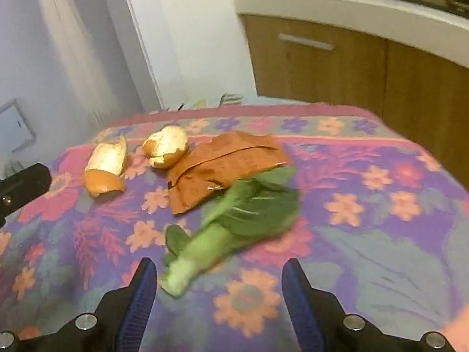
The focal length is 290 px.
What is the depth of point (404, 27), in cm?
28.0
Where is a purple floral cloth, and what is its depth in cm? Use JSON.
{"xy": [388, 230], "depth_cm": 18.0}
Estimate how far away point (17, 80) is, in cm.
146.8
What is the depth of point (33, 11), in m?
1.26
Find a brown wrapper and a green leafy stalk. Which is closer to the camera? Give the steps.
Brown wrapper: at (223, 168), depth ≈ 21.3 cm
Green leafy stalk: at (223, 230), depth ≈ 18.5 cm
Comparison: 18.5 < 21.3
Closer: green leafy stalk
